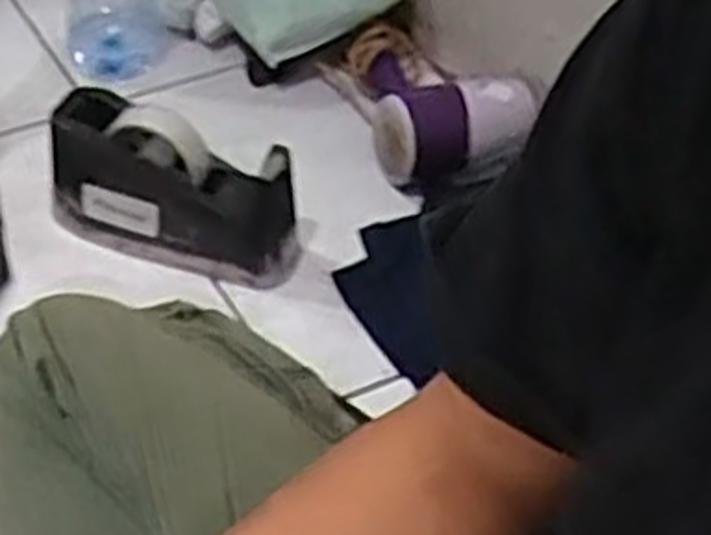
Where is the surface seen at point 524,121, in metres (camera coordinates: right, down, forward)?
(0.136, -0.119, 0.966)

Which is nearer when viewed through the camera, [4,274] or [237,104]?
[4,274]

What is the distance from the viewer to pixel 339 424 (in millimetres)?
643

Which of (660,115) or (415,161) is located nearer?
(660,115)

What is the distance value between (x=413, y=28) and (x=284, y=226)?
315mm

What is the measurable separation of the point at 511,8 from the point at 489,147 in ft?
0.369

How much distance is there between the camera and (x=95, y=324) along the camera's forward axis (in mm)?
651

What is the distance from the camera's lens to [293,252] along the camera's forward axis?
894 millimetres

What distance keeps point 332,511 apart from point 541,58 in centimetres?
57.0

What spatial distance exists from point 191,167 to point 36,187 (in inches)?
6.00

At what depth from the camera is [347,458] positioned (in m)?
0.495

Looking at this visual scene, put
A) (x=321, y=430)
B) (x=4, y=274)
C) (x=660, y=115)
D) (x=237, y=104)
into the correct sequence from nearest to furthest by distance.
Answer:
(x=660, y=115) < (x=321, y=430) < (x=4, y=274) < (x=237, y=104)

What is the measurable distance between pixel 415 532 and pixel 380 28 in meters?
0.643

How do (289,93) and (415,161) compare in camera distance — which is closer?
(415,161)

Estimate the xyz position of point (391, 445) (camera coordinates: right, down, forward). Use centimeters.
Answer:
(1.5, 7.7, 48.9)

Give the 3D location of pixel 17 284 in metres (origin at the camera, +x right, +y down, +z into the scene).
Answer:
(-0.259, 0.012, 0.841)

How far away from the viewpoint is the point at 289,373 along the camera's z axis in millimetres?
655

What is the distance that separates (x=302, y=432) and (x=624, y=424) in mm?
299

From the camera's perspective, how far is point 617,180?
32.7 centimetres

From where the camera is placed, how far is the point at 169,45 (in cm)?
106.5

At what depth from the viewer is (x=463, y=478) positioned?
0.476m

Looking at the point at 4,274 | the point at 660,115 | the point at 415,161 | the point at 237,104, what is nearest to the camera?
the point at 660,115

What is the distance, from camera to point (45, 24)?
1106 mm
